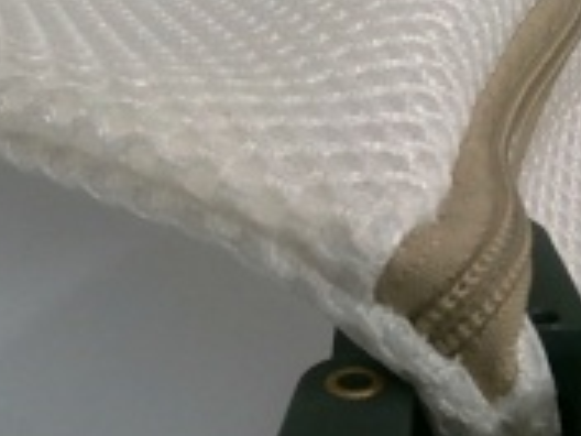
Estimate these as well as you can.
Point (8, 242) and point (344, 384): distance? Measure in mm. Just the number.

80

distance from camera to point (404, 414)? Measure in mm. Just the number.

66

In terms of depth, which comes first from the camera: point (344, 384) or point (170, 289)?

point (344, 384)

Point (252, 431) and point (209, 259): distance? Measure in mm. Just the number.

33

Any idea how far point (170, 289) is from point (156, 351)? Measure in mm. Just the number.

12

